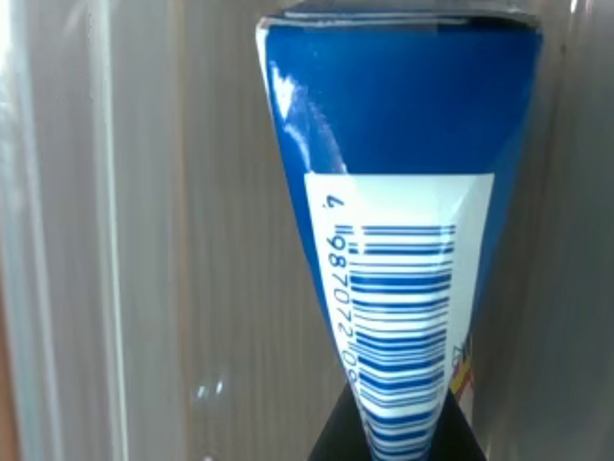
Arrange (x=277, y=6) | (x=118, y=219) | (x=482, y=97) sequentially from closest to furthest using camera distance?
(x=482, y=97)
(x=277, y=6)
(x=118, y=219)

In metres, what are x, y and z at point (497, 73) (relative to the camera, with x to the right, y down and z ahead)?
(0.020, -0.016, 0.061)

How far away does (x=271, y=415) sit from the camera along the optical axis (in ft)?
0.706

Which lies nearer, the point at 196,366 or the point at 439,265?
the point at 439,265

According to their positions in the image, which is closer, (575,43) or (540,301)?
(575,43)

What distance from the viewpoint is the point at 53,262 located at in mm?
190

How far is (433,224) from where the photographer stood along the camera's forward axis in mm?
62

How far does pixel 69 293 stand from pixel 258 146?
7.2cm

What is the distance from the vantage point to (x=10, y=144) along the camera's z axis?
17.7 cm

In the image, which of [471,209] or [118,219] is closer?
[471,209]

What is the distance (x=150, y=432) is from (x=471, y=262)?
0.579 feet

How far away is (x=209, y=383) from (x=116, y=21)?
11.6 centimetres

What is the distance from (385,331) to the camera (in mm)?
65

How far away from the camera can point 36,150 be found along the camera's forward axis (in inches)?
7.01

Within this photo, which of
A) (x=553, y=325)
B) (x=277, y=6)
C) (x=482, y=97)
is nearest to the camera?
(x=482, y=97)

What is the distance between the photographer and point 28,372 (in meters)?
0.203

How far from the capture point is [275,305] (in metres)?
0.200

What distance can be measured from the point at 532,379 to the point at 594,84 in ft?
0.359

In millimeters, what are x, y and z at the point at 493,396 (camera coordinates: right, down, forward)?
(69, 62, 220)

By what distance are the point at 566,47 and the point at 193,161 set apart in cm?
11.7

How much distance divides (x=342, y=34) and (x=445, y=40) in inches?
0.41

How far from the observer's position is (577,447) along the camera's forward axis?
0.760 feet

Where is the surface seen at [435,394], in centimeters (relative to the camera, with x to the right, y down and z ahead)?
(1.5, 1.8, 6.7)
